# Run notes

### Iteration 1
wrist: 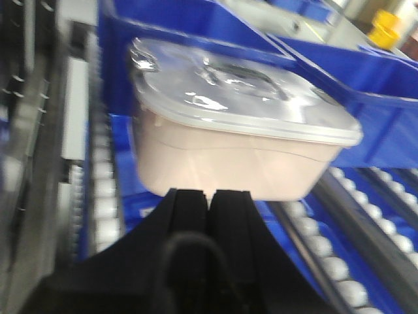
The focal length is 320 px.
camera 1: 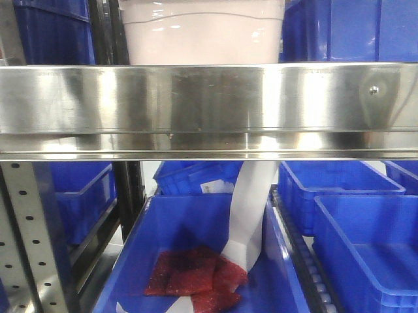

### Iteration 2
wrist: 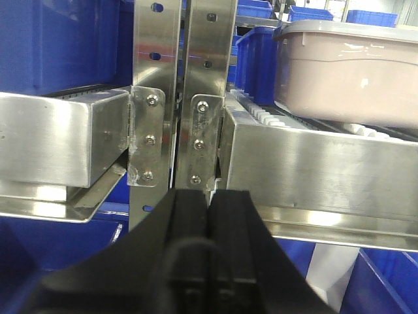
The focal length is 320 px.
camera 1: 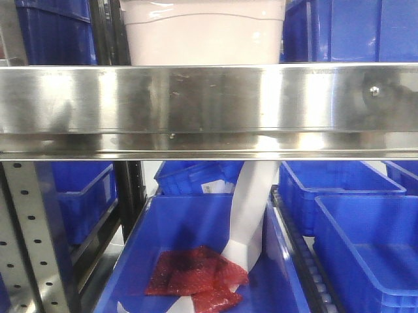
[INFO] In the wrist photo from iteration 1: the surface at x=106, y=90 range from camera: 0.567 m.
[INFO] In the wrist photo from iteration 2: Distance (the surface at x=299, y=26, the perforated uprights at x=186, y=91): 0.180 m.
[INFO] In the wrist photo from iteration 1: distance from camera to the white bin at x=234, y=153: 0.384 m.
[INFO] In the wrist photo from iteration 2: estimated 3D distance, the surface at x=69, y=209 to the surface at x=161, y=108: 0.153 m.
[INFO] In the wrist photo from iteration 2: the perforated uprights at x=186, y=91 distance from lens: 0.374 m.
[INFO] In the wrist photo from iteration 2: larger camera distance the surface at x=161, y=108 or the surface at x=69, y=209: The surface at x=161, y=108.
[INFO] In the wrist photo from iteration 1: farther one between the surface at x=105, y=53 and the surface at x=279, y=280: The surface at x=105, y=53.
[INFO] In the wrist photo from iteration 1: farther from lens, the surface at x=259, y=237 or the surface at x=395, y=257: The surface at x=395, y=257.
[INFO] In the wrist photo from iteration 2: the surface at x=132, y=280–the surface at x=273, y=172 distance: 0.217 m.
